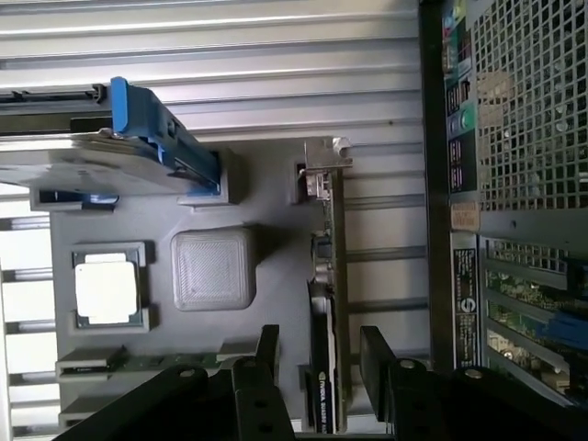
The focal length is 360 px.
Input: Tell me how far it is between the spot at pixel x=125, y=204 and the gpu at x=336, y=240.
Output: 16.7 cm
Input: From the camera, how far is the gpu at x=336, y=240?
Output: 19.0 cm
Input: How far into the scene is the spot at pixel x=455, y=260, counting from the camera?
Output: 25.6 cm
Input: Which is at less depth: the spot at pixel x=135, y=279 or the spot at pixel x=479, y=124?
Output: The spot at pixel x=479, y=124
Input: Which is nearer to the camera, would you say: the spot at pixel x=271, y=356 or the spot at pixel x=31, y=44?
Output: The spot at pixel x=271, y=356
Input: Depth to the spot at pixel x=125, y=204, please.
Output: 26.6 cm
